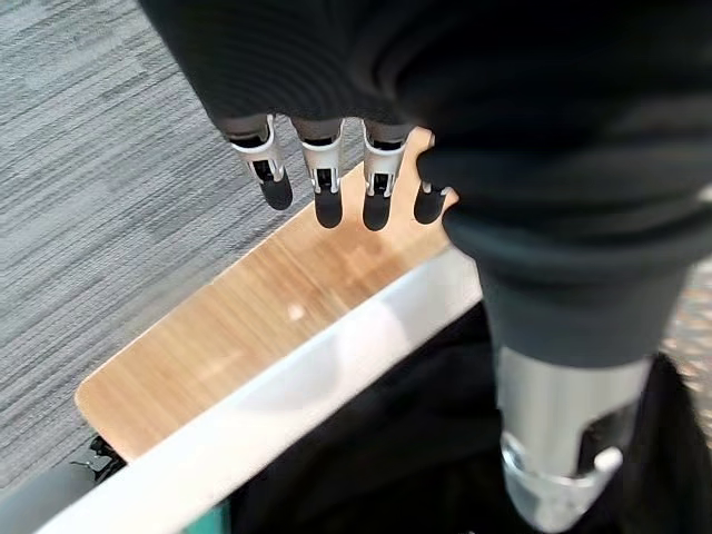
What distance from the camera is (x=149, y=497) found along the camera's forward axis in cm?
9.5

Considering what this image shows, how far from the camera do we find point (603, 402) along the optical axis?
71 millimetres

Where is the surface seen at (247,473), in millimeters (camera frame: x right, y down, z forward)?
(-34, 55, 102)

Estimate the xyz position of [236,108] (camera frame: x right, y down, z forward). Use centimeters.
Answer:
(-3.0, -4.2, 8.2)

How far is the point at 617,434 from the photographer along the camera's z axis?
7.6 centimetres

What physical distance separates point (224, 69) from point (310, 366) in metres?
0.078

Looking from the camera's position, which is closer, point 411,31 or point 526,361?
point 411,31

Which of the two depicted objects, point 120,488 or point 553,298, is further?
point 120,488

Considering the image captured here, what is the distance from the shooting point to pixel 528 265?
0.060 m

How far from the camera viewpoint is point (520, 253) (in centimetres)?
6.0

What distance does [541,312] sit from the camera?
0.215ft

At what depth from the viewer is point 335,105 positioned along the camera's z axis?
74 mm

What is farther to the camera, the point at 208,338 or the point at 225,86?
the point at 208,338

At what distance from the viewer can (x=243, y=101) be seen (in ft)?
0.260

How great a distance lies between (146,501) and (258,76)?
111mm

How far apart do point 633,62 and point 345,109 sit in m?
0.050

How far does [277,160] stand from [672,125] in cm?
12.9

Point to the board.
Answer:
(234, 323)
